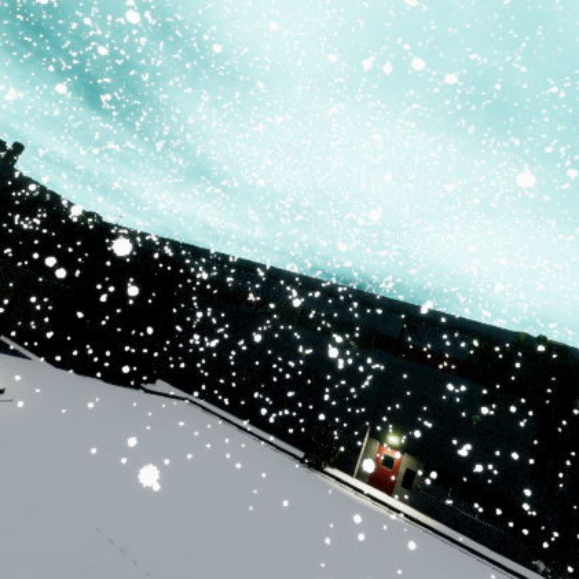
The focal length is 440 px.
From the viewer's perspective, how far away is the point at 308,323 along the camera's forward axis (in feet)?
105

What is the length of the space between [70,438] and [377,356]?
18905mm

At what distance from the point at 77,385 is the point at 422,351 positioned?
63.4 feet

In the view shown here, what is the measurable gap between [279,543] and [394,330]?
1761 cm

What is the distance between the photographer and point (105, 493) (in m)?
11.6

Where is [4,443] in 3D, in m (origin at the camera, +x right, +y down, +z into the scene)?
(-7.27, 3.85, 11.97)

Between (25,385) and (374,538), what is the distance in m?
14.7

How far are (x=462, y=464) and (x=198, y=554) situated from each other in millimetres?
18814

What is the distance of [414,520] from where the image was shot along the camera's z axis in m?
23.2

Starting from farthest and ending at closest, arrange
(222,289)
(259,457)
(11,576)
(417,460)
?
(222,289) > (417,460) > (259,457) > (11,576)

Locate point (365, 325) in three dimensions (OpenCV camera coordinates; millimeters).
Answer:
(5081, 2244, 29981)

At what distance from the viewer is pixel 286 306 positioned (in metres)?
33.2

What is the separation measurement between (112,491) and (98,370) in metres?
16.0

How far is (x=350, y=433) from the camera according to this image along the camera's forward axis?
28237 millimetres

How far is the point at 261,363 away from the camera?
32.4m

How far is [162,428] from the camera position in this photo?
20821 mm

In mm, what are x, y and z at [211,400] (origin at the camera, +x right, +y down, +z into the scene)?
(-5597, 7771, 32992)

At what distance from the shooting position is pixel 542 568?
73.8ft

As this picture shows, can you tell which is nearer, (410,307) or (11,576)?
(11,576)

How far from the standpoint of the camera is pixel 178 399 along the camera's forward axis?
3054cm

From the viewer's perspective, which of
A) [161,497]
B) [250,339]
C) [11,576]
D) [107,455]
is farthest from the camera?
[250,339]

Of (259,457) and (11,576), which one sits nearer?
(11,576)

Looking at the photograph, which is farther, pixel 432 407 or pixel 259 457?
pixel 432 407
